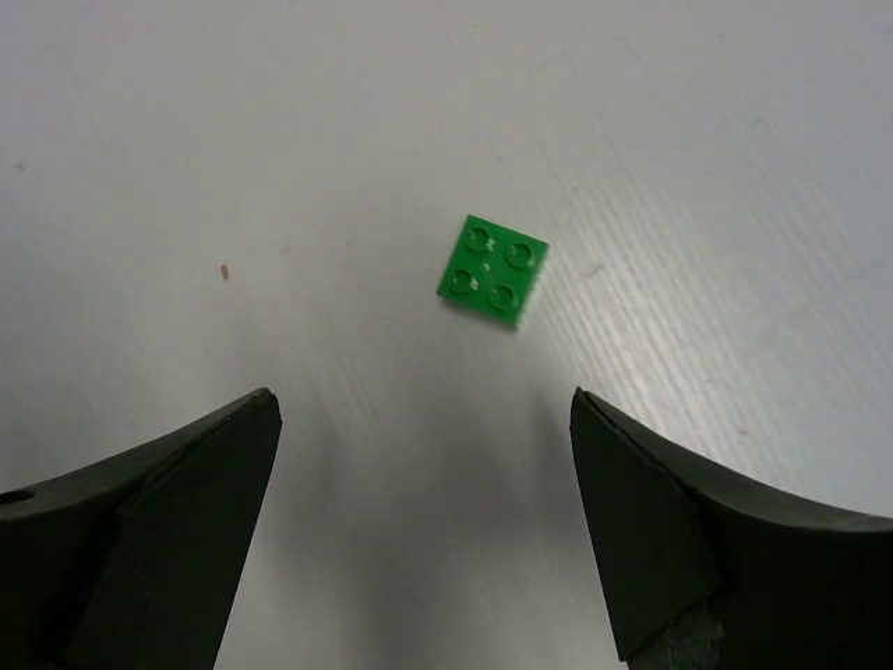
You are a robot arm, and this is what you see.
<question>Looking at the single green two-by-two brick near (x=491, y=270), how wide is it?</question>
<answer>3.3 centimetres</answer>
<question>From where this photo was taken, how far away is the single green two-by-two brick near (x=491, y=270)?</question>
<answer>20.0 centimetres</answer>
